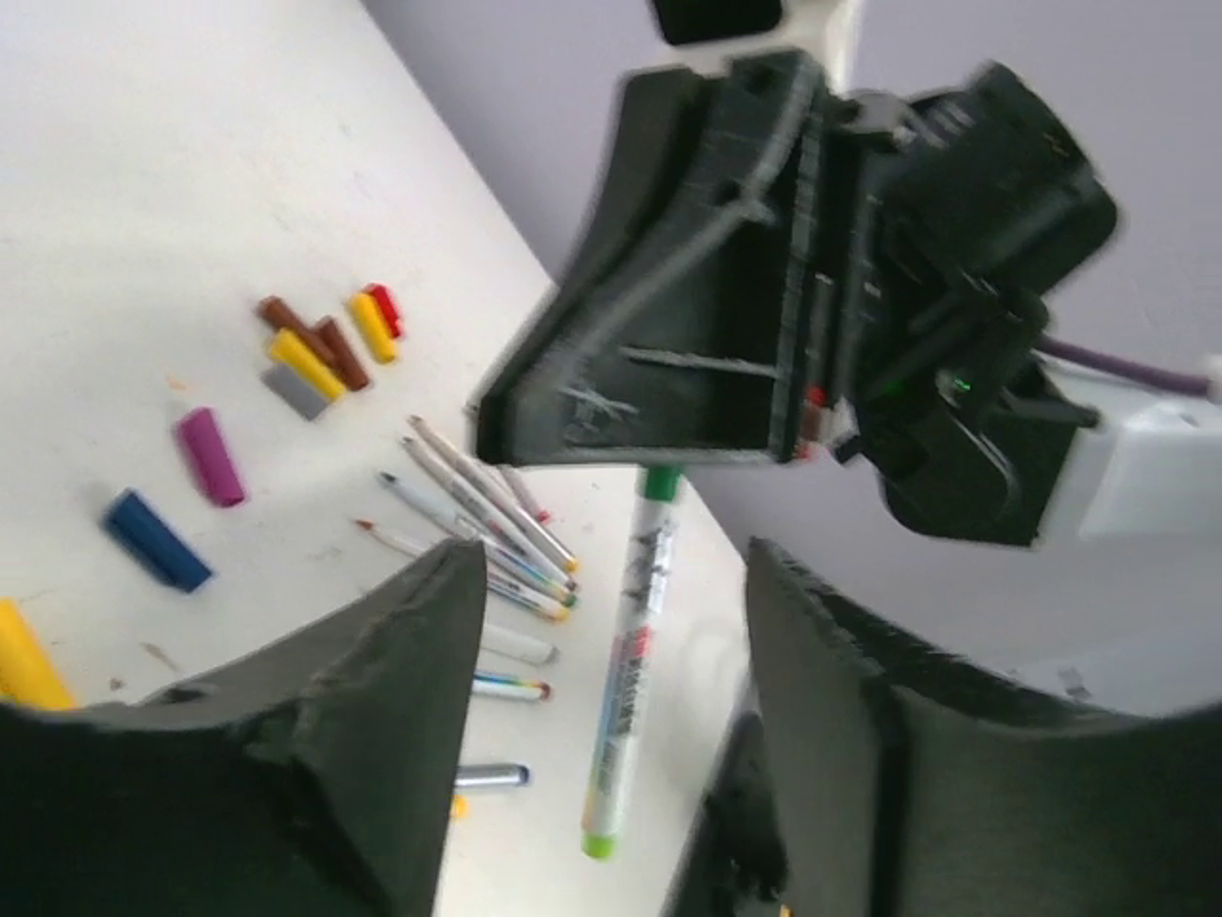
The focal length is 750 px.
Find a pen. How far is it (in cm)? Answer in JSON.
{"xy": [545, 543], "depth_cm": 44.4}
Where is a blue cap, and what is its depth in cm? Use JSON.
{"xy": [128, 520], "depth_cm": 25.6}
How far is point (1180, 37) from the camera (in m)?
0.509
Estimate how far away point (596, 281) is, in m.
0.163
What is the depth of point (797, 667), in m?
0.103
